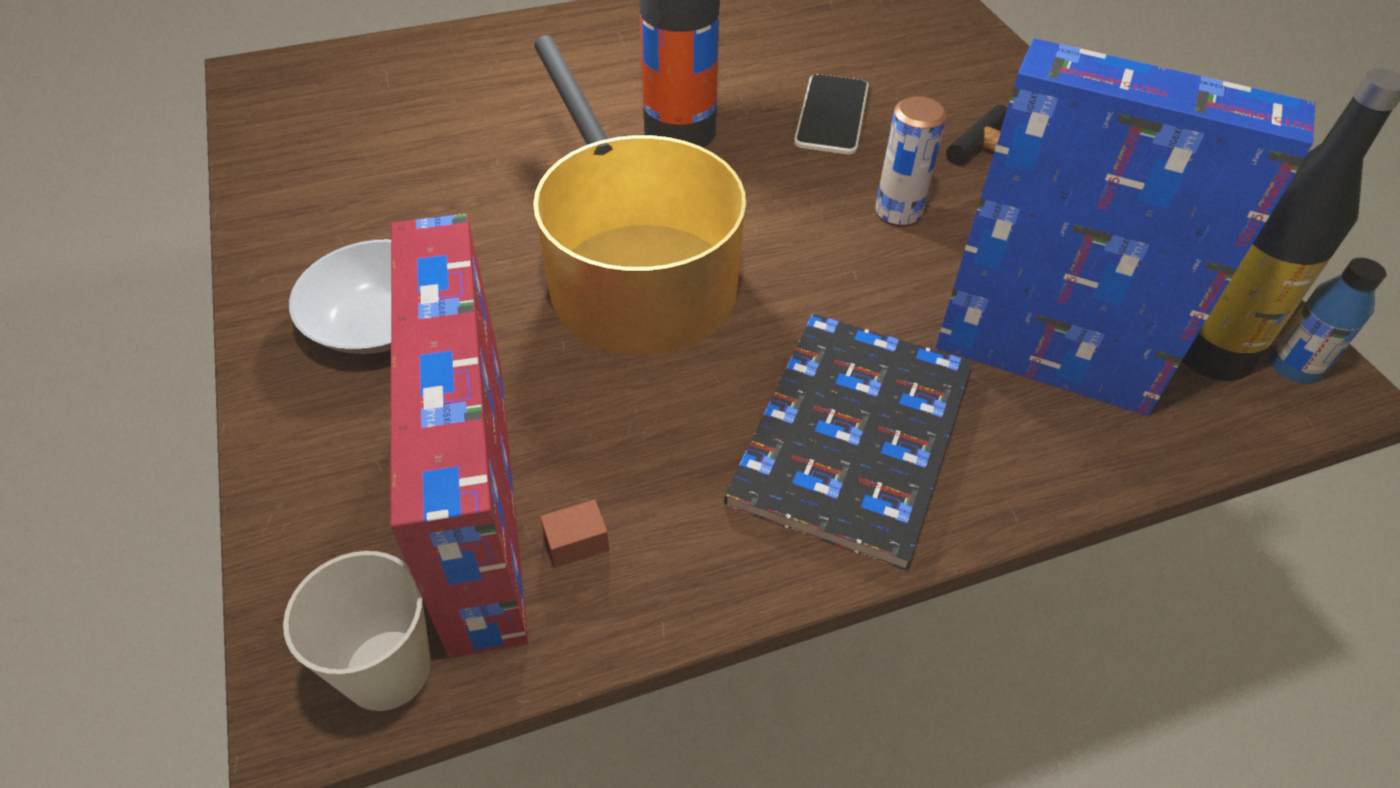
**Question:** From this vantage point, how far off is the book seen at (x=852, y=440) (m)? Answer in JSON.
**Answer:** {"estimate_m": 0.838}

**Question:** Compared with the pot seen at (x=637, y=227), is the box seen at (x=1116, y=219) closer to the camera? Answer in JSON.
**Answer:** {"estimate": true}

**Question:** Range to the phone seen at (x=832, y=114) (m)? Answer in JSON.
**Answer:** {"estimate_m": 1.174}

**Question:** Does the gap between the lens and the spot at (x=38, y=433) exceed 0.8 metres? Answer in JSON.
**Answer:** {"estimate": true}

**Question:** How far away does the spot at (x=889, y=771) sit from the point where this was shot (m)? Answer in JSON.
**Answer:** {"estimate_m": 1.411}

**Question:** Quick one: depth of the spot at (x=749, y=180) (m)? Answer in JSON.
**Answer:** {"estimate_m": 1.100}

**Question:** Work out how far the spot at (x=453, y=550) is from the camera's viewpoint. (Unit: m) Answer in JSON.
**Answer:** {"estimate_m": 0.608}

